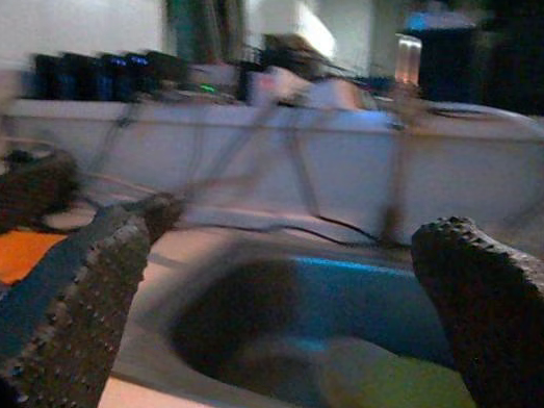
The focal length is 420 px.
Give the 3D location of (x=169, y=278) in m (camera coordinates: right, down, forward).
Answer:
(-0.146, 0.104, 0.583)

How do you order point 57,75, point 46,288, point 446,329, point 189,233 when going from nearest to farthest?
point 46,288 < point 446,329 < point 189,233 < point 57,75

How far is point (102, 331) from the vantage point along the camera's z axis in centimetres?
7.1

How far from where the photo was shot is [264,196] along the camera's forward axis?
30.61 inches

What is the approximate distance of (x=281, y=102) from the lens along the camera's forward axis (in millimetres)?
734

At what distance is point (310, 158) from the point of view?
0.733m

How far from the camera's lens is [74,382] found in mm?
61

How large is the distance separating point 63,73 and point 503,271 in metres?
0.999

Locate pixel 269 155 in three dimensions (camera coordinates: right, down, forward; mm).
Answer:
(-5, -87, 746)

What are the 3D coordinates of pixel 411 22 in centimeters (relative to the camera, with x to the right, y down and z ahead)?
(25.3, -33.2, 76.3)

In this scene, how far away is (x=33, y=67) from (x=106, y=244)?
103.6 centimetres

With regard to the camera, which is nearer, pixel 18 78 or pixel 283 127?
pixel 283 127

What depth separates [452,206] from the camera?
68.3cm

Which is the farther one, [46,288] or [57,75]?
[57,75]

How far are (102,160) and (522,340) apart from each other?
0.902m

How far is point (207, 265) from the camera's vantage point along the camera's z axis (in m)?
0.634

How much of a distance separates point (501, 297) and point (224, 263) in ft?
1.930

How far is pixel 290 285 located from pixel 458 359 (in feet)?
1.996

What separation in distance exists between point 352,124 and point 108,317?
658 mm

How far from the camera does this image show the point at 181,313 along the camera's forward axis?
50.1 centimetres

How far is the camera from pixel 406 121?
472 millimetres

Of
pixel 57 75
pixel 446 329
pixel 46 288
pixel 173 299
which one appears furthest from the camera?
pixel 57 75

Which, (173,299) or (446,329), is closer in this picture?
(446,329)
